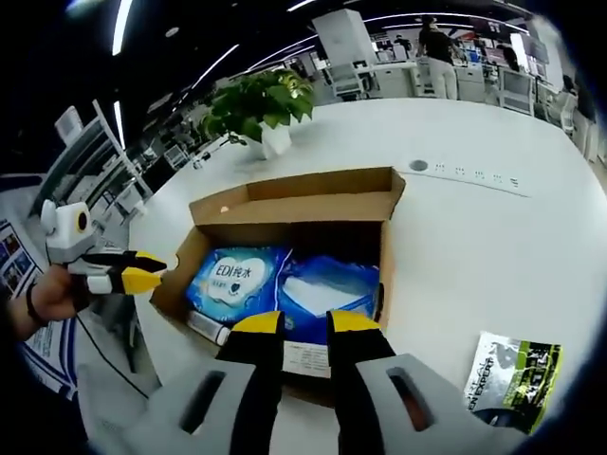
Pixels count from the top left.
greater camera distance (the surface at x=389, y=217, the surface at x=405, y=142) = surface at x=405, y=142
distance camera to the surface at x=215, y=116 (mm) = 477
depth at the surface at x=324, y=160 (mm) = 475
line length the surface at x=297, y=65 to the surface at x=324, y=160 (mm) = 6019
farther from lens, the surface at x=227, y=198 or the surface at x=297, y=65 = surface at x=297, y=65
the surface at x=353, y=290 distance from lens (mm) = 168
